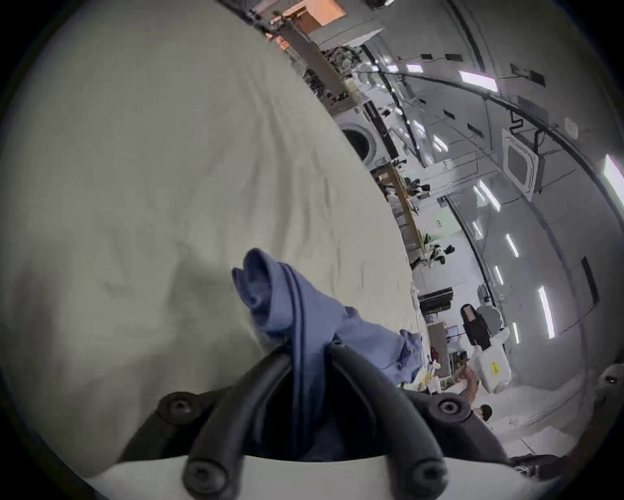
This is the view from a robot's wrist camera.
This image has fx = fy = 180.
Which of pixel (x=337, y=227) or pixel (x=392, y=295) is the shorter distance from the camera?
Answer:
Pixel (x=337, y=227).
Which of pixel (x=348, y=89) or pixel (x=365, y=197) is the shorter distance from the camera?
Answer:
Pixel (x=365, y=197).
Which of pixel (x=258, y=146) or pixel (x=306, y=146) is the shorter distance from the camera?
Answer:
Pixel (x=258, y=146).
